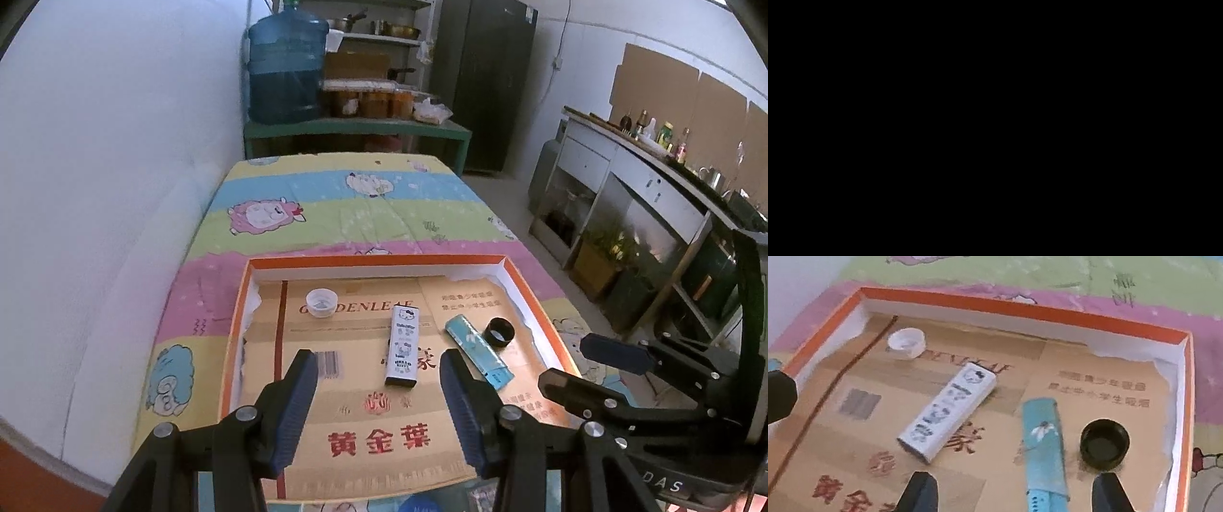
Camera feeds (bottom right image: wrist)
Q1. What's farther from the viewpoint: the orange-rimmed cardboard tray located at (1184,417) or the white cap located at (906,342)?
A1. white cap

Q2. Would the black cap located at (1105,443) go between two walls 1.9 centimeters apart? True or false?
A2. False

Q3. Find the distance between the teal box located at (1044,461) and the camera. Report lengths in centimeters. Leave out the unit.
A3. 21

